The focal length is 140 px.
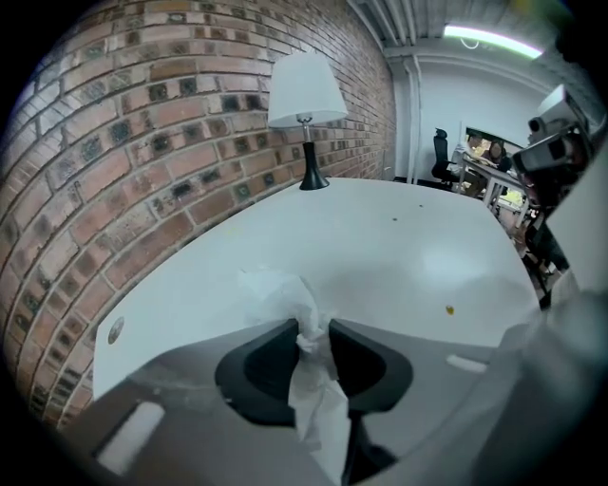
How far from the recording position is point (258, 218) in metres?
0.309

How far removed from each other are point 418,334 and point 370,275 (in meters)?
0.075

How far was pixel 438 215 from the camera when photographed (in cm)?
21.2

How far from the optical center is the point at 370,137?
1.017m

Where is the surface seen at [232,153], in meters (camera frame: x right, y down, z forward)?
(-0.193, -0.246, 0.307)

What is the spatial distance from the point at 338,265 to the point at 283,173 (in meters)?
0.424

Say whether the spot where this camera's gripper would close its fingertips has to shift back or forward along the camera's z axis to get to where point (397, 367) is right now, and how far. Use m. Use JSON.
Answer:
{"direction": "back", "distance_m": 0.068}

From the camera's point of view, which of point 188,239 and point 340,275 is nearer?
point 340,275

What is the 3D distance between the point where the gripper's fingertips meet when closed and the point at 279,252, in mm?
114

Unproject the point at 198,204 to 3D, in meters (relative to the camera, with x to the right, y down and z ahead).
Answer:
(-0.258, -0.103, 0.284)

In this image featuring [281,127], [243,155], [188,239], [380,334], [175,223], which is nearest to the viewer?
[380,334]

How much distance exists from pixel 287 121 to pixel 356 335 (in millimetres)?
461

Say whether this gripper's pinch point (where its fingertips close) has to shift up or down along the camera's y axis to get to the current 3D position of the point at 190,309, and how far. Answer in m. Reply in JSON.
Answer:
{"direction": "down", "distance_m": 0.025}

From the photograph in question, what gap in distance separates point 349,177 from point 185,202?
888mm

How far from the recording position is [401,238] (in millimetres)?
183

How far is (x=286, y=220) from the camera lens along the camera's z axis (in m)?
0.279

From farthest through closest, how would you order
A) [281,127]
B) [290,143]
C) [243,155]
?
[290,143], [281,127], [243,155]

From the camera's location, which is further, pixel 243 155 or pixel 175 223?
pixel 243 155

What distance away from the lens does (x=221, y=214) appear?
340 mm

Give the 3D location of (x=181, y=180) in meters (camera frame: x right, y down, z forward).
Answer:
(-0.274, -0.148, 0.238)

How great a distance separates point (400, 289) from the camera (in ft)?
0.418

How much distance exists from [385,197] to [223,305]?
36.4cm

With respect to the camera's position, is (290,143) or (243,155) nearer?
(243,155)

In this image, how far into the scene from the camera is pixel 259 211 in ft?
1.138

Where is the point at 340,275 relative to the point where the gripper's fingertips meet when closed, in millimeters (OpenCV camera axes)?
(29, -22, 45)

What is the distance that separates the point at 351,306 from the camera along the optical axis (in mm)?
126

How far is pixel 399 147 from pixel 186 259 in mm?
3372
